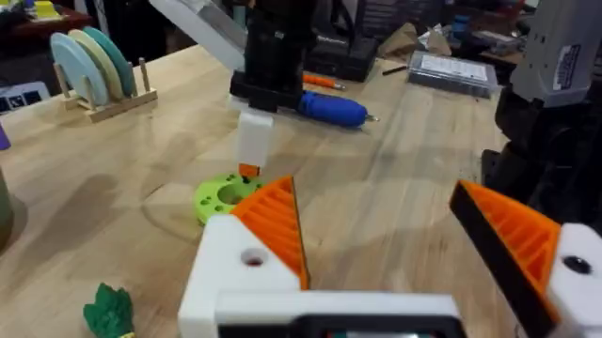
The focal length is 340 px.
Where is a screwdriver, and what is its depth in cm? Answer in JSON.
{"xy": [333, 109], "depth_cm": 58.1}
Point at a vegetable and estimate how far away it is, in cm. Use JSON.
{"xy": [111, 311], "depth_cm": 26.7}
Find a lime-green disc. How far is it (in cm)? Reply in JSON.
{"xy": [224, 195], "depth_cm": 41.0}
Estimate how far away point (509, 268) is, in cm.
14.8
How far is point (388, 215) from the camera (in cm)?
42.5
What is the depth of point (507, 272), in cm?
15.0
